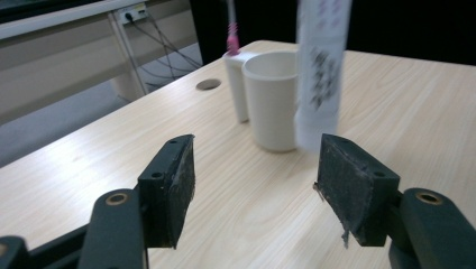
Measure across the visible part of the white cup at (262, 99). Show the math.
Actual size ≈ 10.9 cm
Endpoints: (260, 54), (265, 148)
Size in pixels = sqrt((265 - 260)^2 + (148 - 54)^2) = 94 px
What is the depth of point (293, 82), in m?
0.23
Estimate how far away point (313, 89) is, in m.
0.16
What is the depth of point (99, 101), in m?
1.97
